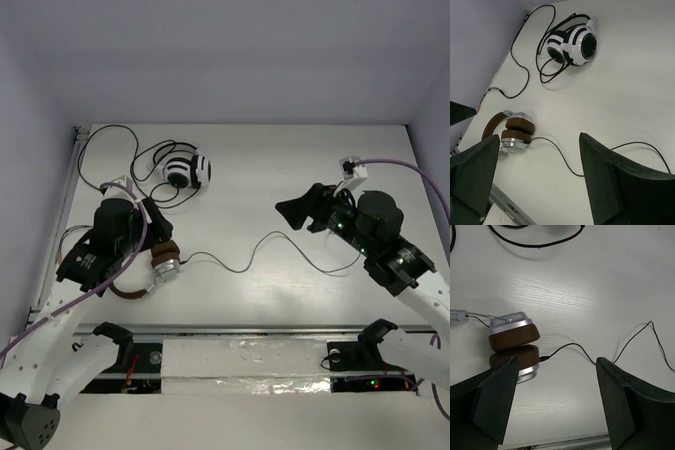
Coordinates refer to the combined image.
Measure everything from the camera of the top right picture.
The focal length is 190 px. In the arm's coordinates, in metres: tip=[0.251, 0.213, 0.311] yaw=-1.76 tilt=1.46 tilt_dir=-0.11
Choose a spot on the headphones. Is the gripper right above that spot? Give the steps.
Headphones: pixel (516, 131)
Where the gripper would land: (626, 189)
Error right in the picture ≈ -0.227 m
Error up in the picture ≈ 0.158 m
Picture right, in the arm's axes = (cos(yaw), sin(yaw)) = (cos(-1.76), sin(-1.76)) = (-0.188, -0.982)
Picture up, in the arm's axes = (-sin(yaw), cos(yaw)) = (0.982, -0.188)
Move = error right * picture right + error up * picture up = -0.227 * (-0.188, -0.982) + 0.158 * (0.982, -0.188) = (0.198, 0.193) m
New position = tip + move = (0.251, 0.213) + (0.198, 0.193) = (0.449, 0.406) m
Distance to move = sqrt(0.198^2 + 0.193^2) = 0.277 m
Lined up (within 0.02 m)? 0.277 >= 0.02, so no
